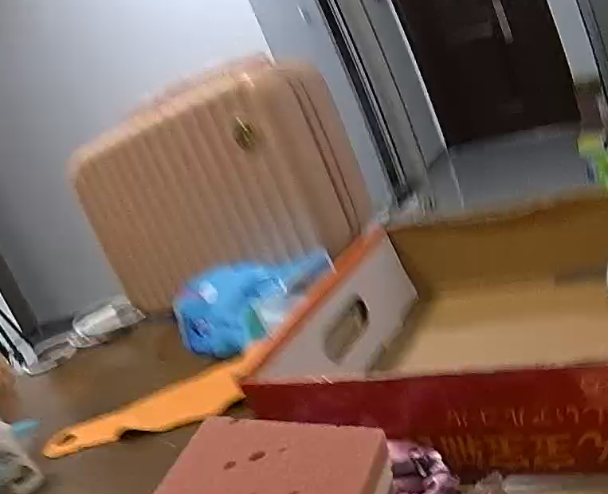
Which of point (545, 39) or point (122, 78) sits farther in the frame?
point (545, 39)

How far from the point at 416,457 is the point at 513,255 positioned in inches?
9.71

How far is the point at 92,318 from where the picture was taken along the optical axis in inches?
30.57

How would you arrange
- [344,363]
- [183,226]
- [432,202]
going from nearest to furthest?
[344,363] → [183,226] → [432,202]

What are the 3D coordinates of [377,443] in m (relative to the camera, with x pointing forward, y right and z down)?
(0.155, 0.020, 0.053)

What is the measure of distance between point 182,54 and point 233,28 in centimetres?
33.2

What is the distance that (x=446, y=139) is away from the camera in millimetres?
4791

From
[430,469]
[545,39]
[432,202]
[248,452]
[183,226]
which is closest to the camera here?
[248,452]

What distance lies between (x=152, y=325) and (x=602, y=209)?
545 mm

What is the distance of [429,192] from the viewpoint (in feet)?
12.680

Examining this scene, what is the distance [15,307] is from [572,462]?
4.562 meters

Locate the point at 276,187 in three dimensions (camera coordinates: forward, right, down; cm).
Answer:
(58.1, -2.7, -5.9)

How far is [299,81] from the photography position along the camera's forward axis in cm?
60.0

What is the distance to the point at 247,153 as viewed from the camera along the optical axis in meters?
0.579

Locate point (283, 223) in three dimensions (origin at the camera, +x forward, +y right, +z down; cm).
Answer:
(59.4, -2.0, -2.4)

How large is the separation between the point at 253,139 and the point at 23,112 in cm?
355.8

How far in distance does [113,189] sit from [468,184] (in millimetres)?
3321

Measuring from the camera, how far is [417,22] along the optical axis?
4.517 meters

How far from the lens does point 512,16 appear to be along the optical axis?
4183mm

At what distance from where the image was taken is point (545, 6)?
404.5 cm

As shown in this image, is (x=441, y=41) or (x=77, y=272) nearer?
(x=77, y=272)

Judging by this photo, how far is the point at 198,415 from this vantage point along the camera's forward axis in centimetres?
44.3

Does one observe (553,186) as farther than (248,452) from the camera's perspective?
Yes
